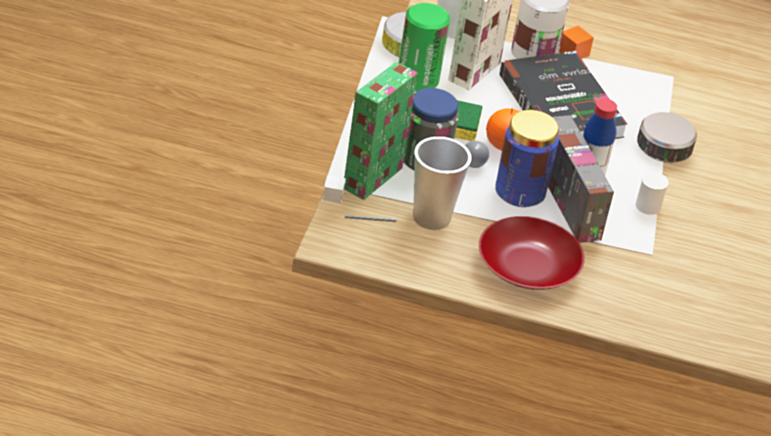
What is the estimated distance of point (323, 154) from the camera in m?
3.708

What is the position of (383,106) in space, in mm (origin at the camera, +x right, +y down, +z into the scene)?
(-3, -149, 2473)

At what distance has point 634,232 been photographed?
2582 millimetres

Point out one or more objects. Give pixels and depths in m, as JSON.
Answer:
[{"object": "can", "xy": [425, 43], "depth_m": 2.707}, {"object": "box", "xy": [579, 184], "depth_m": 2.523}]

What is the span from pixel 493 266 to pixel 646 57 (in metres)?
0.600

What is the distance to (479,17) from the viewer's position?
2702 mm

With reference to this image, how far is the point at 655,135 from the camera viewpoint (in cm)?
270.0

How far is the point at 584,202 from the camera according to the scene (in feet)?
8.249

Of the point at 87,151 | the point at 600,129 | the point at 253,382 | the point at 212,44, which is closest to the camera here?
the point at 600,129

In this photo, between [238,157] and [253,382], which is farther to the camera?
[238,157]

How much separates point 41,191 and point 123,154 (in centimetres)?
19.3

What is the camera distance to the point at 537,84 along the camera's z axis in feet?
9.110

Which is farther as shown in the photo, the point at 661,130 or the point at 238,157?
the point at 238,157

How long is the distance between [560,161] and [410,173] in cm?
21.4

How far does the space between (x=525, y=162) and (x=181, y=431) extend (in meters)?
0.899

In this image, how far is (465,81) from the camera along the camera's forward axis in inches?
109.45

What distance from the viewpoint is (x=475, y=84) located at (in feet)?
9.172

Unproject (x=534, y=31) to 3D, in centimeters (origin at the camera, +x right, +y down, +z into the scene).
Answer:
(22.6, -28.4, 280.9)
